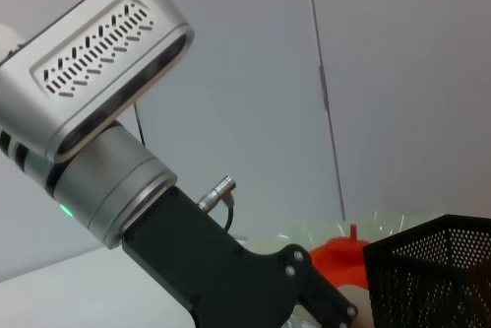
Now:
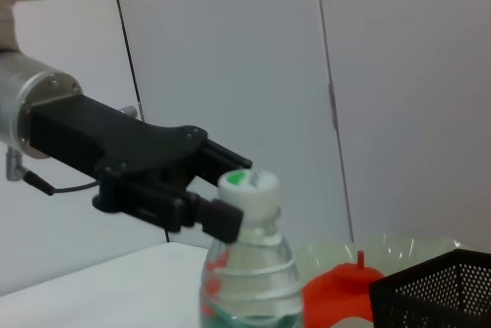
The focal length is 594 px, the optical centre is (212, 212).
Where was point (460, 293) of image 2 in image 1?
[449, 257]
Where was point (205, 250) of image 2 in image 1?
hidden
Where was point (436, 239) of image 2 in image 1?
[425, 214]
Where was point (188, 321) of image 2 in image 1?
hidden
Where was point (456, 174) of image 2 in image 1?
[443, 150]
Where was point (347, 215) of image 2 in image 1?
[339, 194]
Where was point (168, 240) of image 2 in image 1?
hidden
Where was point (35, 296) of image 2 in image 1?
[33, 283]
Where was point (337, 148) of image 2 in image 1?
[328, 128]
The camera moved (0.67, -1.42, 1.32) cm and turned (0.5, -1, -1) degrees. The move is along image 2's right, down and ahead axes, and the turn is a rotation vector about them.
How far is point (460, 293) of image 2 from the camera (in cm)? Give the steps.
Match in image 1: (449, 257)
Lens distortion: small
Corrected for the turn = (449, 257) rotated by (-0.5, 1, 1) degrees = (460, 267)
Shift in y = 267 - 293 = -26 px
Pixels from centre = 267 - 212 = 55 px
Depth = (focal length × move down - pixels from centre × move ahead) / shift = (594 × (-1.42) - 55 × 1.32) / (-26) = (-843.48 - 72.6) / (-26) = -916.08 / (-26) = 35.2 cm
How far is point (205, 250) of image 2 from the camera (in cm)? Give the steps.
Match in image 1: hidden, so can't triangulate
Estimated depth ≈ 88.5 cm
